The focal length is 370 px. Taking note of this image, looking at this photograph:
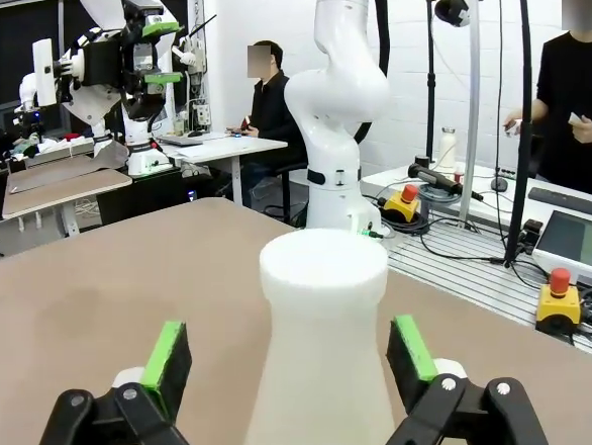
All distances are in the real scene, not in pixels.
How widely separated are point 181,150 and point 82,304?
165.8 cm

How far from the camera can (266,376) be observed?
0.160m

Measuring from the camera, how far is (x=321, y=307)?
0.126m

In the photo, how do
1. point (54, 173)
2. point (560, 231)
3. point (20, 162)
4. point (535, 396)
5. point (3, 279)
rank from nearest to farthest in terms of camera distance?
1. point (535, 396)
2. point (3, 279)
3. point (560, 231)
4. point (54, 173)
5. point (20, 162)

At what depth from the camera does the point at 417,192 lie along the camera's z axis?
1016mm

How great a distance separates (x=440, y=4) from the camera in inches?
41.72

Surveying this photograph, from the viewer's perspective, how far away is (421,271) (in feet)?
2.403

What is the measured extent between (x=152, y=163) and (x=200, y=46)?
3424 millimetres

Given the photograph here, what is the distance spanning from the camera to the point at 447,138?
4.377ft

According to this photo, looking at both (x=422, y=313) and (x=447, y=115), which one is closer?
(x=422, y=313)

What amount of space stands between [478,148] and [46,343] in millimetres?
2679

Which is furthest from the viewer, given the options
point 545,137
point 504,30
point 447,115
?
point 447,115

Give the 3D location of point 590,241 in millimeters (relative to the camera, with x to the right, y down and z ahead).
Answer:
(723, 44, 688)

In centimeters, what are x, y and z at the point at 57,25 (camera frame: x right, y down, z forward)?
(-279.3, -232.4, 319.5)

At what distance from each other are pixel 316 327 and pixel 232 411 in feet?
0.594

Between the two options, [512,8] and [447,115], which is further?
[447,115]

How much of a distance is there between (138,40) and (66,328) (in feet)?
1.067

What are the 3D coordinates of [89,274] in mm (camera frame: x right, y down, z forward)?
(-303, 76, 475)

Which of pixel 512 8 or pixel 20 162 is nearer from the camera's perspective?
pixel 512 8

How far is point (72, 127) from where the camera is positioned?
12.476 ft

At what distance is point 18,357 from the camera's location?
0.293 meters

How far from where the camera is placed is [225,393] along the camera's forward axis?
0.279 m

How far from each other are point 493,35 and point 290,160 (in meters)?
1.688
